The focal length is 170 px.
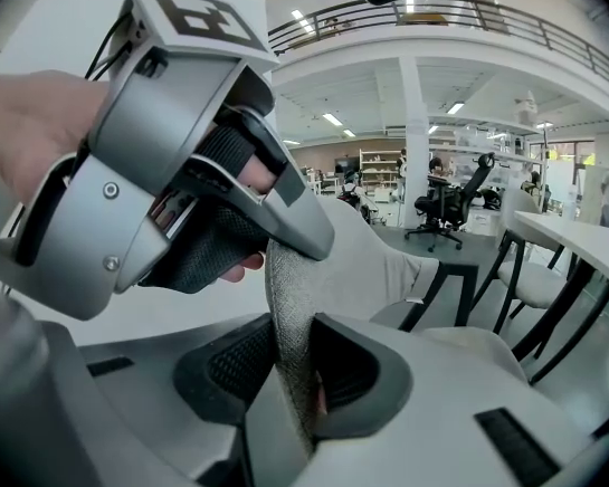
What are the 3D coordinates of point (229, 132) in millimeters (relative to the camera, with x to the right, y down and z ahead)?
(-39, -58, 74)

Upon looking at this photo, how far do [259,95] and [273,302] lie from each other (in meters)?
0.107

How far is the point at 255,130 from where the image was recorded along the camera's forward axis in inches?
3.11

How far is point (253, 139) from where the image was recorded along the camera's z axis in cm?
8.3

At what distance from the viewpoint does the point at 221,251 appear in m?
0.110

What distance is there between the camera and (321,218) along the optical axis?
11.8cm

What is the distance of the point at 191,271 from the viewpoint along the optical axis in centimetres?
10.3

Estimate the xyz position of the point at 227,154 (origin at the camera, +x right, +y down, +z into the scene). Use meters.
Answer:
(-0.040, -0.046, 0.075)

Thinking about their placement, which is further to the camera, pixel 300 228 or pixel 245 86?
pixel 300 228

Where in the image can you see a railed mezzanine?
(476,9)

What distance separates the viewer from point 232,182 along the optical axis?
0.077 m

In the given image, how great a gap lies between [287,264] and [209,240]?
5.8cm

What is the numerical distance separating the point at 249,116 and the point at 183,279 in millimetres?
113

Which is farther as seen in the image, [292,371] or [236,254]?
[236,254]

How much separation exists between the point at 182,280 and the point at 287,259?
79 mm

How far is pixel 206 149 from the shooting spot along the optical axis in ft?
0.225

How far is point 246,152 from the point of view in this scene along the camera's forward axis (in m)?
0.082
